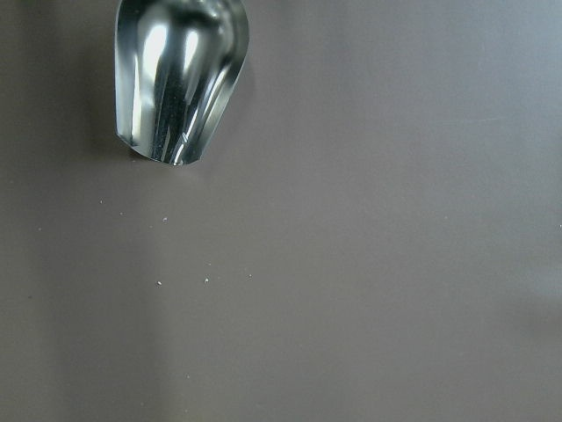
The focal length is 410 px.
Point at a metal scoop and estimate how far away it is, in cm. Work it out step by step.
Position in the image: (180, 79)
Opposite edges: (114, 82), (235, 82)
Span in the image = 235 − 114 = 121 px
Physical span ≈ 9.0 cm
Depth = focal length × physical span / span in the image = 410 × 9.0 / 121 = 30.5 cm
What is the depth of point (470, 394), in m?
0.385
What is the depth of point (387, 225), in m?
0.364
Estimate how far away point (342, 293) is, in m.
0.364
